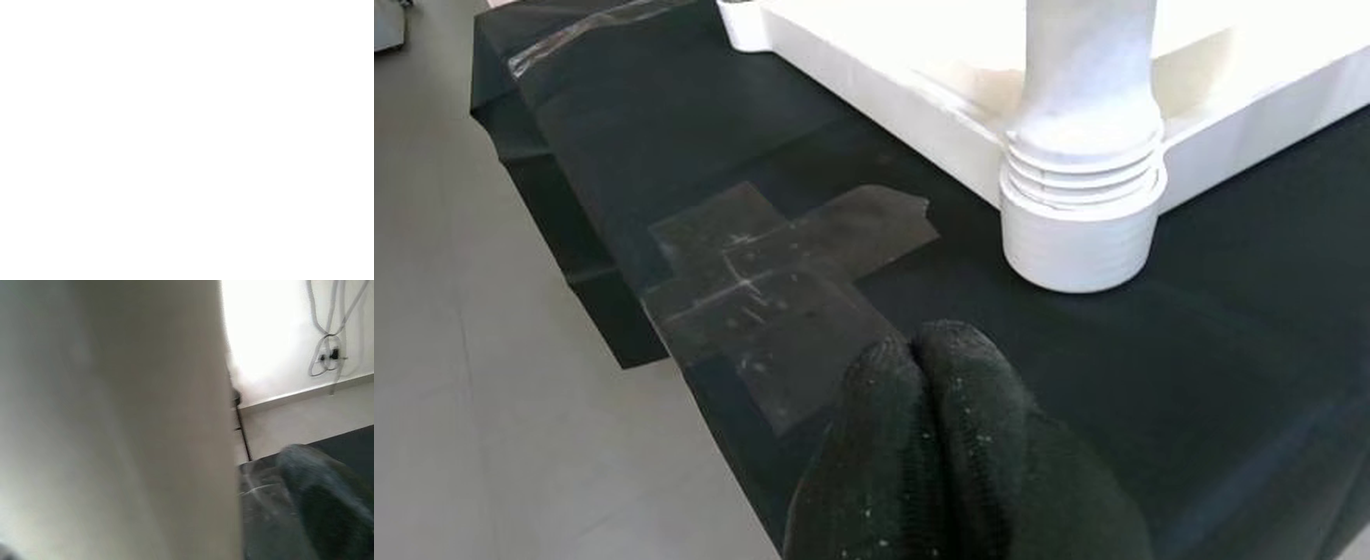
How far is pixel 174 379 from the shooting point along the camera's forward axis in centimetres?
3.8

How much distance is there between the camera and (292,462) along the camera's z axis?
85 mm

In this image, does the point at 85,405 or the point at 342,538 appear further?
the point at 342,538

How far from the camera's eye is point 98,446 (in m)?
0.04

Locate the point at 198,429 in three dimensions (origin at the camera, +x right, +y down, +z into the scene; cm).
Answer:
(0.2, 0.2, 4.4)

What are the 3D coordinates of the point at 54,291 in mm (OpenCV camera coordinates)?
(-19, -18, 33)

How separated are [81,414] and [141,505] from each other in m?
0.02

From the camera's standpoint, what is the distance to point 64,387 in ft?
0.12

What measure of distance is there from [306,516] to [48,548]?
7.6 cm

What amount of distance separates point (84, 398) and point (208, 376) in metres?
0.03

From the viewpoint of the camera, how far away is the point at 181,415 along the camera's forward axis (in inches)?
1.59

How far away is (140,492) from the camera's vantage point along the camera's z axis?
0.04 m

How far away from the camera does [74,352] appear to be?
0.114 feet

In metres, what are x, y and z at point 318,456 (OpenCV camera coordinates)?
(0.044, 0.013, 0.080)

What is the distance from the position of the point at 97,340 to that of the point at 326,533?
85mm

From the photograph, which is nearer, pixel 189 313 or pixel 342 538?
pixel 189 313

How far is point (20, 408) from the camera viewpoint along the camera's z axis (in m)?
0.04

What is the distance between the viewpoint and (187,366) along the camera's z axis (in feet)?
0.14

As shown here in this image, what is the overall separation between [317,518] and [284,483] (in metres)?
0.02

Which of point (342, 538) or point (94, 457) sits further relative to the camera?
point (342, 538)
